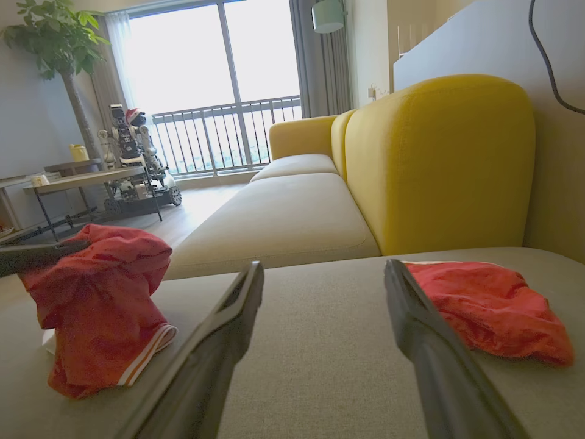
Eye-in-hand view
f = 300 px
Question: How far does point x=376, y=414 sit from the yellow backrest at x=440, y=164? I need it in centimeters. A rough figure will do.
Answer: 51cm

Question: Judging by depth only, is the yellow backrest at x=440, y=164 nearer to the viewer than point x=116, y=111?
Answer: yes

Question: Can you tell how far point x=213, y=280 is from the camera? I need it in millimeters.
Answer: 526mm

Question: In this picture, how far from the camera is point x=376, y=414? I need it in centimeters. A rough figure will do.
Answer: 23cm

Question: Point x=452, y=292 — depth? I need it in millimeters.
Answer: 303mm

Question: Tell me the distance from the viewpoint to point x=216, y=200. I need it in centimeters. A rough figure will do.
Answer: 316cm

